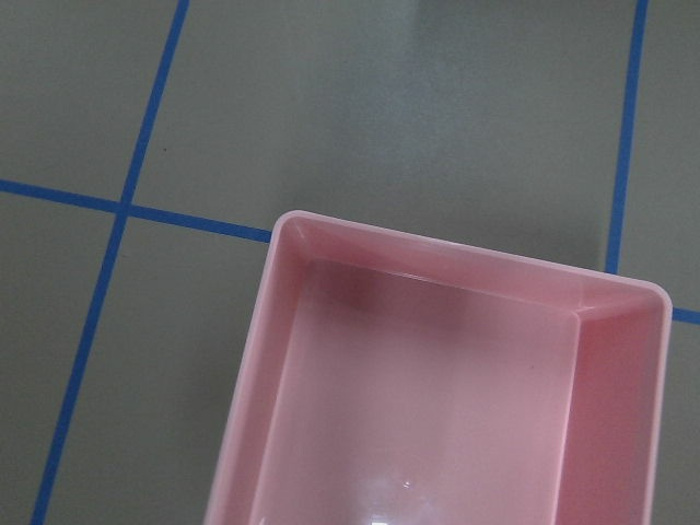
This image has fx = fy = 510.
Input: What's the camera's distance to the spot at (400,318)? Answer in a sentence.
Output: The spot at (400,318) lies at roughly 40.2 cm from the camera.
Input: depth from camera for the spot at (112,102)
Answer in a sentence.
Output: The spot at (112,102) has a depth from the camera of 44.1 cm.
Input: What's the distance to the spot at (170,74) from the camera position? Answer in a sentence.
Output: The spot at (170,74) is at a depth of 44.4 cm.
Input: What is the distance between the camera and the spot at (640,385)? Answer in a sentence.
Output: The spot at (640,385) sits 30.9 cm from the camera.
